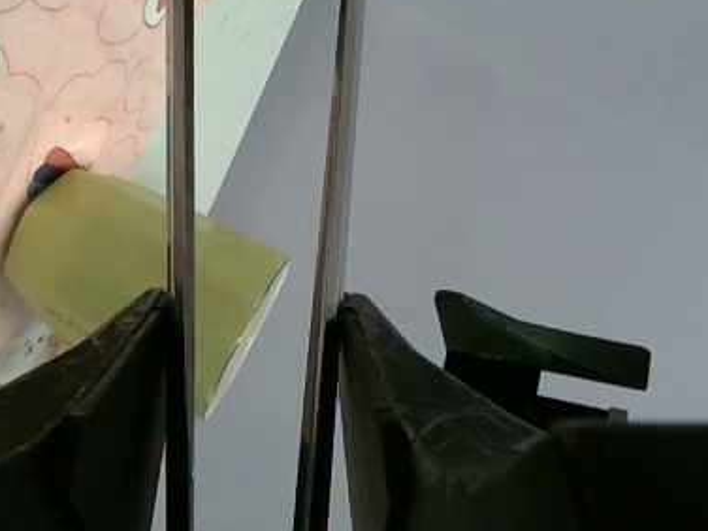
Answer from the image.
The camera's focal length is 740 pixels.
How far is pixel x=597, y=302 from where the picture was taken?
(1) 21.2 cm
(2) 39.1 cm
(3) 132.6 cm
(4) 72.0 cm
4
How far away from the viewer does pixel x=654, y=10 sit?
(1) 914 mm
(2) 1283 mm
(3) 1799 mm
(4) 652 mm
4
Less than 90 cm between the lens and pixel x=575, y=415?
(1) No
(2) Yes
2
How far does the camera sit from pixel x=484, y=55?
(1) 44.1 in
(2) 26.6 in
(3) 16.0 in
2
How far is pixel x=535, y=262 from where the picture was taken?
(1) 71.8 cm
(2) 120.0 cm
1
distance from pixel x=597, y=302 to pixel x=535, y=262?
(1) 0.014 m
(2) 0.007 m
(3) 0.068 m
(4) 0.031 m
3
